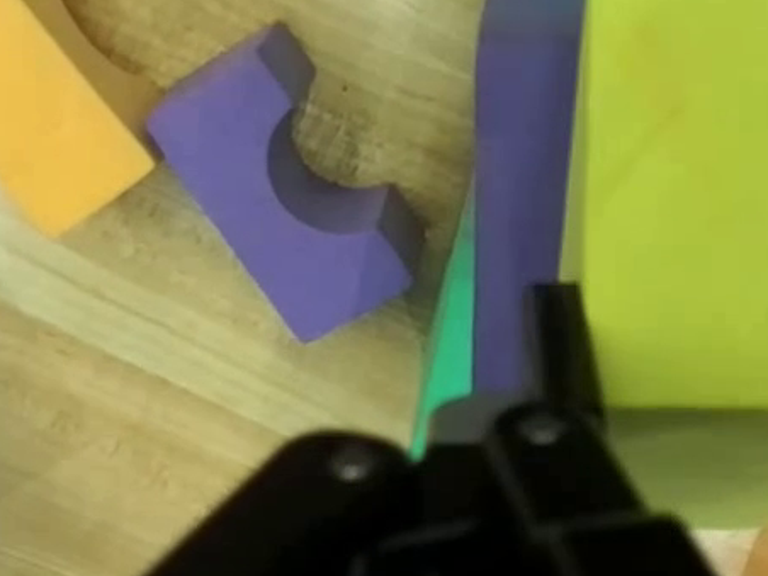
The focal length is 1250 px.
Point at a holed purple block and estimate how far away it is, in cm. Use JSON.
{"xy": [536, 4], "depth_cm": 23.0}
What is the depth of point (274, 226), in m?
0.330
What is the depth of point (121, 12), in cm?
35.0
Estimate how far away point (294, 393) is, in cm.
39.1
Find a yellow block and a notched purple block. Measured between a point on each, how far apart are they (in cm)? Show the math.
Yellow block: pixel (45, 109), depth ~ 32.0 cm
Notched purple block: pixel (325, 237), depth ~ 33.0 cm
Offset in the image plane ~ 7.8 cm
Depth offset = 33.0 - 32.0 = 1.0 cm
Straight-line distance = sqrt(offset in the image plane**2 + depth offset**2) = sqrt(7.8**2 + 1.0**2) = 7.9 cm
